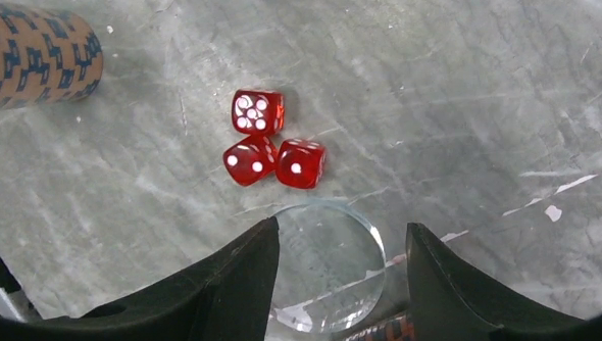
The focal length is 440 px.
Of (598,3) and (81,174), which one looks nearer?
(598,3)

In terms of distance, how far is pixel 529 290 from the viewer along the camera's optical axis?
0.189m

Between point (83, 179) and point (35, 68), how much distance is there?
0.066 m

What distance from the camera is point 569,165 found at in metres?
0.173

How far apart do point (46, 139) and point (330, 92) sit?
0.452 ft

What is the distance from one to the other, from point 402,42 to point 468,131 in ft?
0.151

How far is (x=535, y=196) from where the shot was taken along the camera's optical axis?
0.179 m

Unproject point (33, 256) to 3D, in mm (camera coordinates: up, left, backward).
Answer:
(-44, 135, -242)

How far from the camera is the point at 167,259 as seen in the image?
0.739ft

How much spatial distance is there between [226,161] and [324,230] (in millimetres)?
53

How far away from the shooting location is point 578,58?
6.44 inches

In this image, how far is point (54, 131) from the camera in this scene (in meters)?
0.222

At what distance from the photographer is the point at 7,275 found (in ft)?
0.819

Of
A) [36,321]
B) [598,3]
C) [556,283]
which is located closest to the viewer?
[598,3]

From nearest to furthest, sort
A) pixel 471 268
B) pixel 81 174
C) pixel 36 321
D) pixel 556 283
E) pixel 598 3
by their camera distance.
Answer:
pixel 471 268
pixel 598 3
pixel 556 283
pixel 81 174
pixel 36 321

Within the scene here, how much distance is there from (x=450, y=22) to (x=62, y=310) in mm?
238

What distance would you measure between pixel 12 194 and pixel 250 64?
0.139 meters

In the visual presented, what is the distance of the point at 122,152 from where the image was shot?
0.217 m

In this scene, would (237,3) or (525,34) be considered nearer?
(525,34)

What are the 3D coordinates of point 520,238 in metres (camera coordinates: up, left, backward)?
(-0.030, -0.097, -0.184)

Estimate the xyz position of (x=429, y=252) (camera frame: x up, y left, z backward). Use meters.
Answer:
(-0.020, -0.032, -0.106)

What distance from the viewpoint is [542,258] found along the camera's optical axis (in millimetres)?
184

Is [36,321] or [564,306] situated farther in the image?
[36,321]
